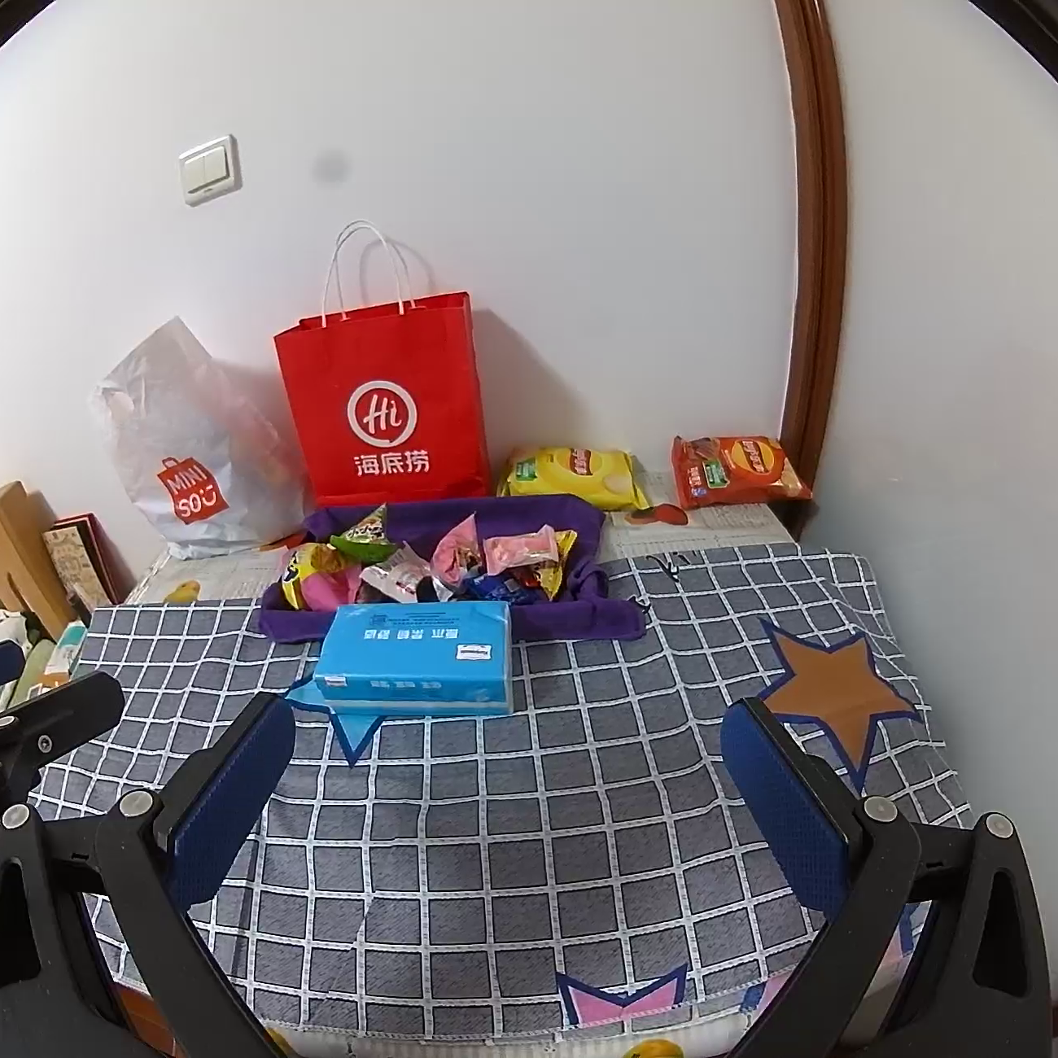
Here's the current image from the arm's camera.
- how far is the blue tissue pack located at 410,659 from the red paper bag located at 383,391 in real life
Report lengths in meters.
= 0.320
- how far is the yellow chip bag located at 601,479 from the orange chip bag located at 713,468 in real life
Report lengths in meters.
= 0.160
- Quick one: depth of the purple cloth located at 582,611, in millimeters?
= 444
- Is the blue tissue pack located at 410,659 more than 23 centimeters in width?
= no
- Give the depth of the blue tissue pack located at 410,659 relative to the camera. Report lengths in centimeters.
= 37.7
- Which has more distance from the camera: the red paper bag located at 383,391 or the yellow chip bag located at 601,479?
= yellow chip bag
